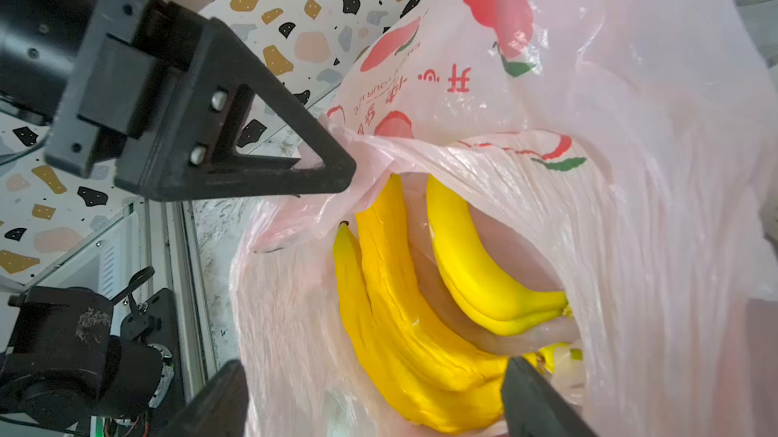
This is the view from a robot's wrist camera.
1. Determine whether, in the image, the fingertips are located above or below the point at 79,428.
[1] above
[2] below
[1] above
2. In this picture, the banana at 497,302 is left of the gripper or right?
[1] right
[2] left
[1] right
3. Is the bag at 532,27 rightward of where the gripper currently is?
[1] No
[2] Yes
[2] Yes
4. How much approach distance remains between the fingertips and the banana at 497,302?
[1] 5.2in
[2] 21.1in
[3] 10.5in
[1] 5.2in
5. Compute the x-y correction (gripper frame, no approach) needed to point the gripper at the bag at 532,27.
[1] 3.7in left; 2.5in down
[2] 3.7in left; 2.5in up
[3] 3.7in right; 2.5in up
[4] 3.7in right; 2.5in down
[3] 3.7in right; 2.5in up
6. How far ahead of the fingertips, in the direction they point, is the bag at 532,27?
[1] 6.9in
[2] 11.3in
[1] 6.9in
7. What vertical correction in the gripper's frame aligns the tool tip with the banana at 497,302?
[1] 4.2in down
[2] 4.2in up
[1] 4.2in down
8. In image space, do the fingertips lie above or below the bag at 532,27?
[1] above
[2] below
[2] below
